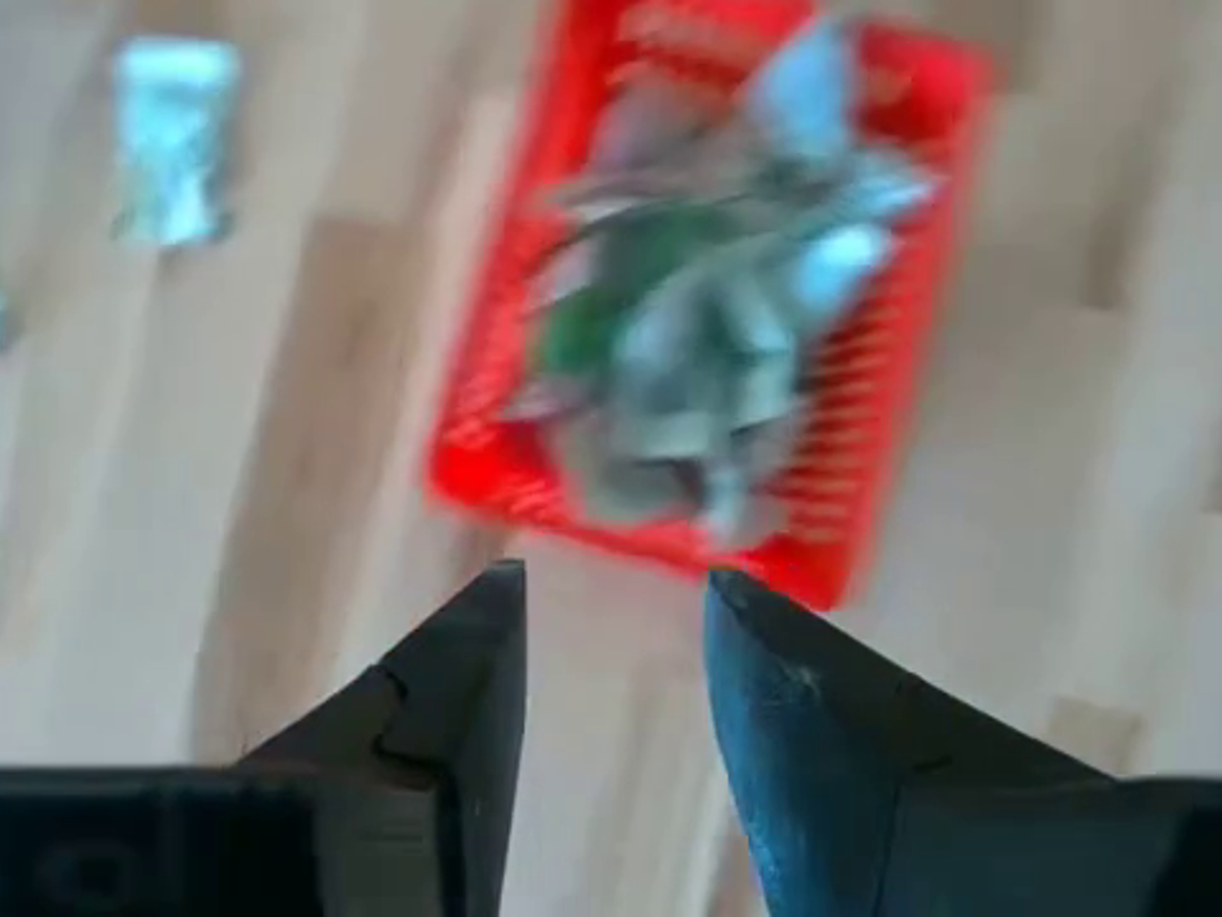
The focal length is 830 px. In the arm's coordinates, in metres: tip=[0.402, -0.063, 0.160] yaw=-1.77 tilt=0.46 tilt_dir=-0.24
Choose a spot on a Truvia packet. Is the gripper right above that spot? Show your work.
Truvia packet: pixel (174, 72)
Spot straight below the gripper: (575, 579)
Offset right in the picture ≈ -0.132 m
Offset up in the picture ≈ 0.164 m
Picture right, in the arm's axes = (cos(yaw), sin(yaw)) = (cos(-1.77), sin(-1.77)) = (-0.198, -0.980)
Picture up, in the arm's axes = (-sin(yaw), cos(yaw)) = (0.980, -0.198)
Move = offset right × picture right + offset up × picture up = -0.132 × (-0.198, -0.980) + 0.164 × (0.980, -0.198) = (0.187, 0.097) m
Goal = tip + move = (0.402, -0.063) + (0.187, 0.097) = (0.589, 0.034) m
Length of the move = √(0.187² + 0.097²) = 0.211 m
Lined up (within 0.02 m)? 0.211 ≥ 0.02, so no
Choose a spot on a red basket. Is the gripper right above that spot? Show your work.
Red basket: pixel (701, 39)
Spot straight below the gripper: (575, 579)
Offset right in the picture ≈ 0.036 m
Offset up in the picture ≈ 0.161 m
Picture right, in the arm's axes = (cos(yaw), sin(yaw)) = (cos(-1.77), sin(-1.77)) = (-0.198, -0.980)
Picture up, in the arm's axes = (-sin(yaw), cos(yaw)) = (0.980, -0.198)
Move = offset right × picture right + offset up × picture up = 0.036 × (-0.198, -0.980) + 0.161 × (0.980, -0.198) = (0.151, -0.067) m
Goal = tip + move = (0.402, -0.063) + (0.151, -0.067) = (0.553, -0.130) m
Length of the move = √(0.151² + (-0.067)²) = 0.165 m
Lined up (within 0.02 m)? 0.165 ≥ 0.02, so no
